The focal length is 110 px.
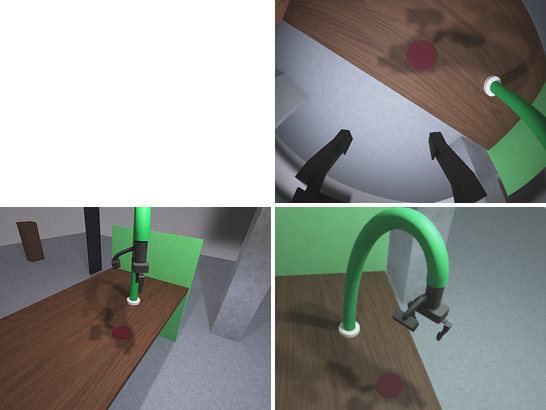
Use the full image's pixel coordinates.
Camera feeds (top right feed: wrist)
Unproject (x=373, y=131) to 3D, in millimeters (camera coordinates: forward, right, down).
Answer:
(1311, -466, 375)

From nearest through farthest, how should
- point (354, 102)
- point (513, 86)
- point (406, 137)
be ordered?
point (513, 86)
point (354, 102)
point (406, 137)

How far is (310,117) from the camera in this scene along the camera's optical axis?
1244mm

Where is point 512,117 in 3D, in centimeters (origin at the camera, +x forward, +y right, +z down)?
(47.4, 62.0, 10.0)

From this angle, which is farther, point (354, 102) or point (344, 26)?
point (354, 102)

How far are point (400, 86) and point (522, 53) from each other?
60.7 cm

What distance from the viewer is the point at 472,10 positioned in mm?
254

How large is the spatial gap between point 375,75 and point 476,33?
394mm

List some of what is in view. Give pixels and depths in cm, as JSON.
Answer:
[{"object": "coaster", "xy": [421, 55], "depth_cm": 33.7}]

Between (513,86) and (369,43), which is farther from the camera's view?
(513,86)

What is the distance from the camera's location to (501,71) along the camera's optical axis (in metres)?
0.354

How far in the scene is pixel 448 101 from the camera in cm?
42.0

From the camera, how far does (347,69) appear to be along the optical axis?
94.5 centimetres

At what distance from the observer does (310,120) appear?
1274 mm

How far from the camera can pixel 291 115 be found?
1252 millimetres

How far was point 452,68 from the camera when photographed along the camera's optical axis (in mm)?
358

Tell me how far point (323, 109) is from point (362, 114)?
615 millimetres

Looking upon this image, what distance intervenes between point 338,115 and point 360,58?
3.915 ft
